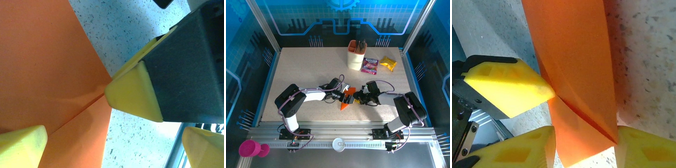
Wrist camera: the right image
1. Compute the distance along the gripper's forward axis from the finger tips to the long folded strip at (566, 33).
roughly 3.3 cm
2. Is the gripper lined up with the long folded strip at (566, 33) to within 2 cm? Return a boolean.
false
